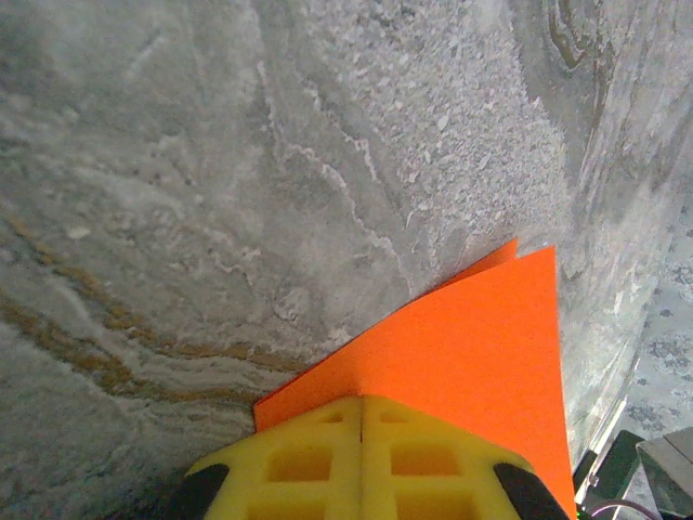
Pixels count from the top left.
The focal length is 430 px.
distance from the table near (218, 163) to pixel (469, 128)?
Estimated: 6.3 centimetres.
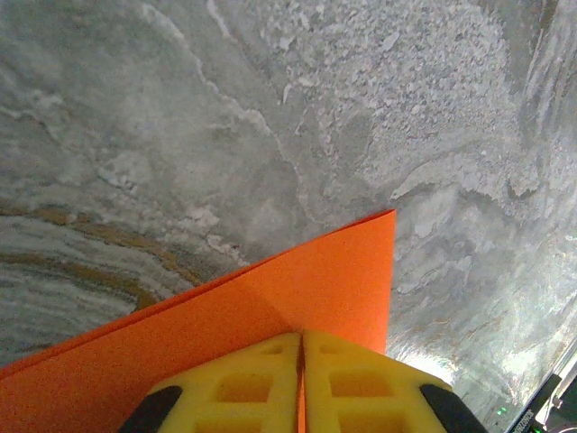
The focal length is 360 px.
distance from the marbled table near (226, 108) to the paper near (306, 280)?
Estimated: 4.5 centimetres.
